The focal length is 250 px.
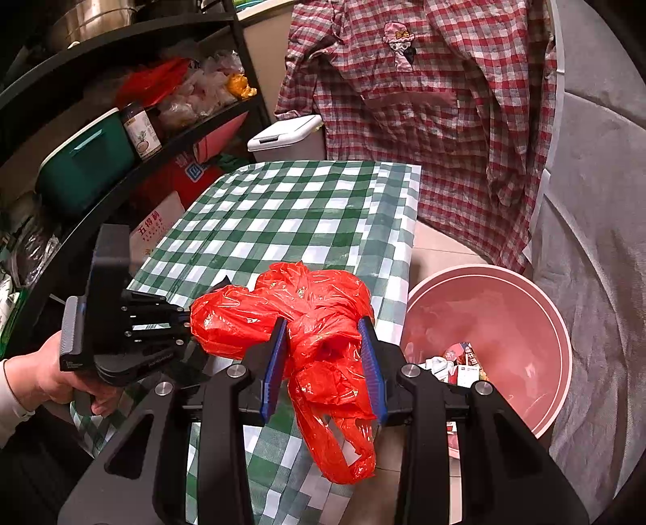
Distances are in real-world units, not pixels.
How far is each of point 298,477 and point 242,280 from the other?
9.73 inches

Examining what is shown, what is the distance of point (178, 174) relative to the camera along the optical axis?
23.28 inches

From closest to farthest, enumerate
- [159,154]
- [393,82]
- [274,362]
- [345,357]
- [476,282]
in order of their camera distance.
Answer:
[274,362] → [345,357] → [476,282] → [159,154] → [393,82]

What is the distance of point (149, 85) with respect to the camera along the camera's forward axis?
1.259 feet

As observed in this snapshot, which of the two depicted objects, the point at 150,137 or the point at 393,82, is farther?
the point at 393,82

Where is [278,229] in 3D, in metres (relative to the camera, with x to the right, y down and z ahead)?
(-0.069, -0.053, 0.377)

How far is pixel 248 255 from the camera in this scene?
0.35 meters

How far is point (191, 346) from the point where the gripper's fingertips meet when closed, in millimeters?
139

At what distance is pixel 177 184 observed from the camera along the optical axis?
592 mm

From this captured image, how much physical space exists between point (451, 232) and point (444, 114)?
1.185 ft

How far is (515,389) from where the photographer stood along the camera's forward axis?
260mm

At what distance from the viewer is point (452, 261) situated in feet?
2.12

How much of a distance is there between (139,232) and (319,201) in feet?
1.45

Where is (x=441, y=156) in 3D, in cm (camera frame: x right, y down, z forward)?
(32.6, -29.6, 58.1)

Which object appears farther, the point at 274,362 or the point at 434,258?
the point at 434,258

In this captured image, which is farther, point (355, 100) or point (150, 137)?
point (355, 100)

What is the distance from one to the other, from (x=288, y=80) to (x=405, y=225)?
2.173 ft

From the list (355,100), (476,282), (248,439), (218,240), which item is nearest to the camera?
(248,439)

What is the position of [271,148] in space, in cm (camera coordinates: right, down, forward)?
(-15.2, -34.1, 66.1)

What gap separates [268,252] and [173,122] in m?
0.57

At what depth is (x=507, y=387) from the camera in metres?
0.29

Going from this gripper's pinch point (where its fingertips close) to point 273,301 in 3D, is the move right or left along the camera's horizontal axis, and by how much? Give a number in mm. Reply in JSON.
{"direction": "left", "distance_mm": 27}

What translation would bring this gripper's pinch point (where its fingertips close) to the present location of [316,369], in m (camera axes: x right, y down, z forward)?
(-0.004, 0.010, -0.026)

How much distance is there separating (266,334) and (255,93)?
904 millimetres

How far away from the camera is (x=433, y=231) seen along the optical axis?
2.425 feet

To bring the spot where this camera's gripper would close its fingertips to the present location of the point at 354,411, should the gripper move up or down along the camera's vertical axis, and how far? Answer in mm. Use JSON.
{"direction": "down", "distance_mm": 31}

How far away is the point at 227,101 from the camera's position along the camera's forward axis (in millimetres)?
708
